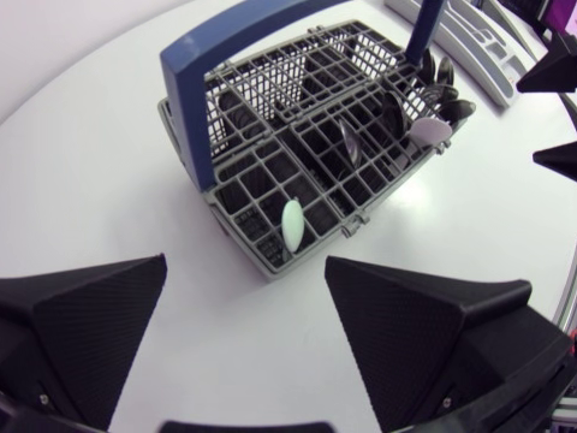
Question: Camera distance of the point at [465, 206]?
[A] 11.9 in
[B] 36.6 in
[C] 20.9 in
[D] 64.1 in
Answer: A

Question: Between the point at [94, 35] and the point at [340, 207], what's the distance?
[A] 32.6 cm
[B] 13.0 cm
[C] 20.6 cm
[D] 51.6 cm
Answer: D

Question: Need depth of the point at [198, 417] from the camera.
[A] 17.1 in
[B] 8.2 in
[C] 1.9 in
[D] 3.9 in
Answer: B

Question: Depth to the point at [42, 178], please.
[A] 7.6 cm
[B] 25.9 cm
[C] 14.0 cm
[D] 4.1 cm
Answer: B

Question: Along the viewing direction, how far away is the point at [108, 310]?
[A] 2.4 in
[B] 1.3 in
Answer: A

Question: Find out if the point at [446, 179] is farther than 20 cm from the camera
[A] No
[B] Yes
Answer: B

